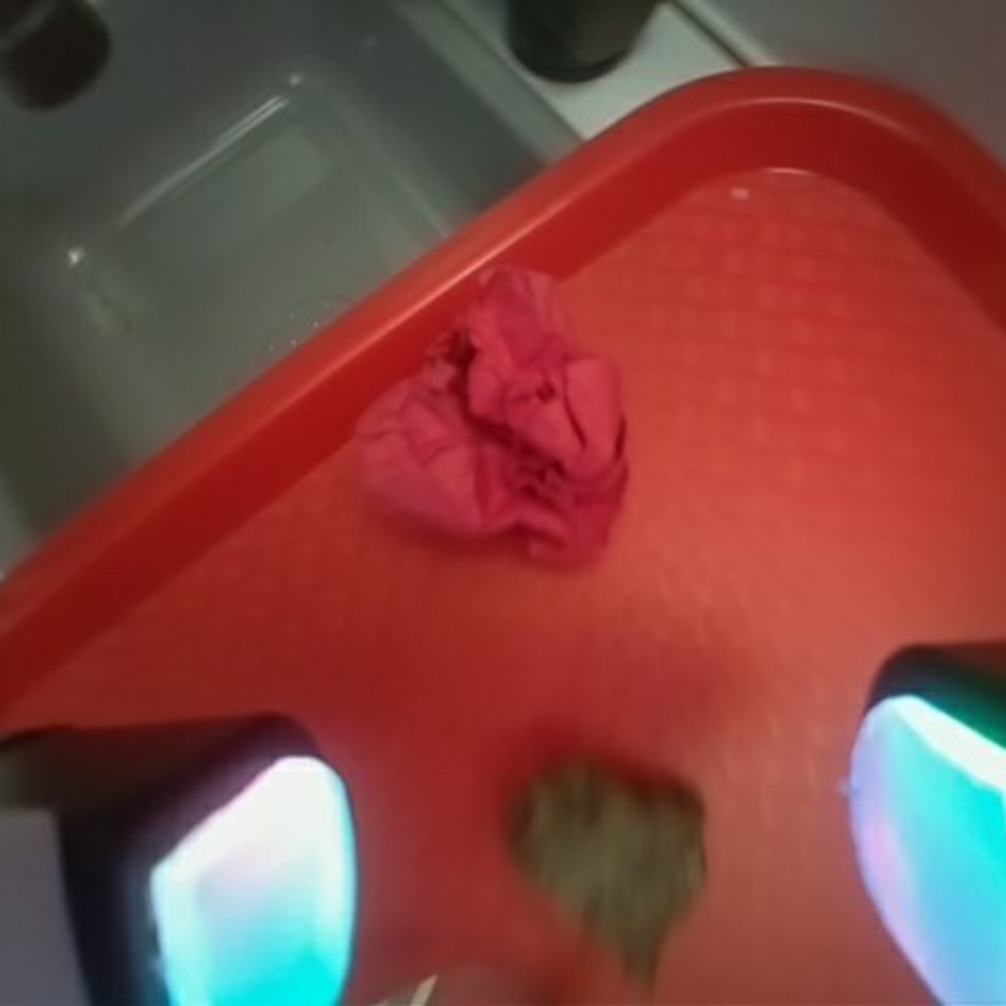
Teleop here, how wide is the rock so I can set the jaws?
3.1cm
